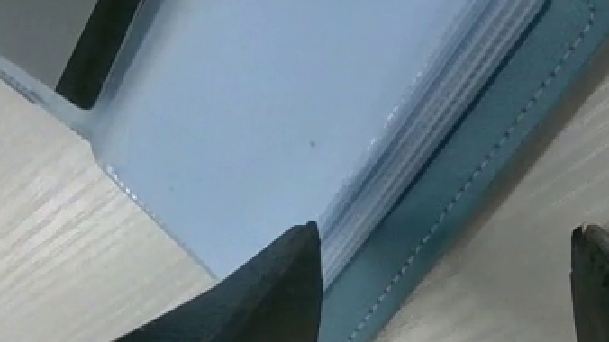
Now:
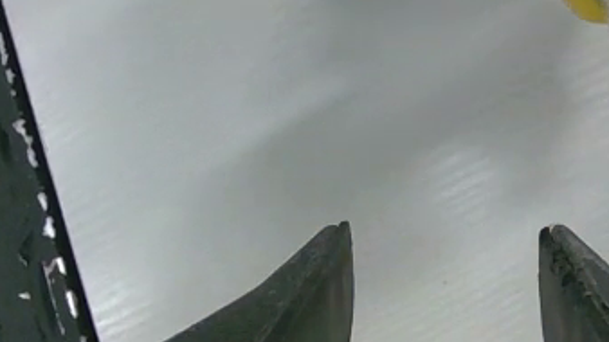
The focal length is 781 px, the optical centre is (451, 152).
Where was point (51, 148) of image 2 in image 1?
out of view
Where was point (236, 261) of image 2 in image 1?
[78, 191]
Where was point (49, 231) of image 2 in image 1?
out of view
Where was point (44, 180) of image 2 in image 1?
out of view
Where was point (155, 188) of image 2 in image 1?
out of view
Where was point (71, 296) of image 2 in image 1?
out of view
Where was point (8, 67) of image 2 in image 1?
out of view
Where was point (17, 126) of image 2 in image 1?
out of view
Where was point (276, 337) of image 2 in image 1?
on the gripper
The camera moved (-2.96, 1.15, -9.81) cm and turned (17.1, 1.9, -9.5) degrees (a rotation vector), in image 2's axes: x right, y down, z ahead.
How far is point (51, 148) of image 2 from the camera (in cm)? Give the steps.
Match in image 1: out of view, so can't triangulate
Depth ≈ 32.5 cm
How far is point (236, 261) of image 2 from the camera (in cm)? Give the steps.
Match in image 1: (78, 191)
Lens distortion: small
Corrected for the turn = (78, 191) rotated by (-17.1, -1.9, 9.5) degrees = (4, 366)
Parallax in x = 4 - 236 = -232 px
Pixels from centre = 4 - 451 = -447 px
Depth = (focal length * move right - pixels from centre * move ahead) / parallax = (781 * (-2.96) - (-447) * (-9.81)) / (-232) = (-2311.76 - 4385.07) / (-232) = -6696.83 / (-232) = 28.9 cm
